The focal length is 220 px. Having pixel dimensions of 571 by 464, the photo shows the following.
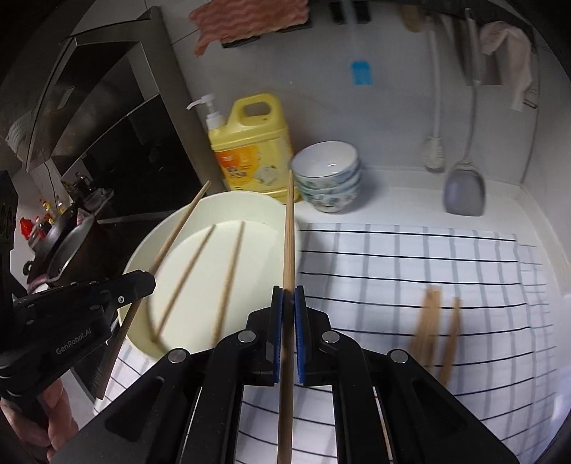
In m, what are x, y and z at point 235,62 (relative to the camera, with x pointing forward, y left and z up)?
(0.298, 0.096, 0.339)

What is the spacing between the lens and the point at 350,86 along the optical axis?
0.296m

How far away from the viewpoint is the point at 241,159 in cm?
36.0

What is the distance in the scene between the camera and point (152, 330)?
0.267 m

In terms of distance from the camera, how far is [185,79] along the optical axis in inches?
13.07

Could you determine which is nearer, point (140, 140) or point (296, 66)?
point (296, 66)

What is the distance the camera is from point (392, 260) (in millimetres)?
290

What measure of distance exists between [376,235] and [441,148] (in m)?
0.226

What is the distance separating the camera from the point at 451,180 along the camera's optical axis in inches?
11.11

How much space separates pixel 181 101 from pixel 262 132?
0.685ft

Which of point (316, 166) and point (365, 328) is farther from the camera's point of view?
point (316, 166)

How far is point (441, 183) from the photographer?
1.179ft

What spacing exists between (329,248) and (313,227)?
4.6 cm

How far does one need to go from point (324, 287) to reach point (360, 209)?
175mm

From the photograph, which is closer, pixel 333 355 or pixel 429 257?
pixel 333 355

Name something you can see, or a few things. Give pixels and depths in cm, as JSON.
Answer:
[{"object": "yellow detergent bottle", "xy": [257, 142], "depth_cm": 33.3}, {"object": "checked cloth", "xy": [393, 257], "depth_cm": 29.3}, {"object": "stacked bowls", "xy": [327, 178], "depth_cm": 31.3}]

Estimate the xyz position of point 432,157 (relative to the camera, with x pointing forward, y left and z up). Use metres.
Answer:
(0.324, -0.275, 0.162)

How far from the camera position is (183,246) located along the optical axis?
38.4 centimetres
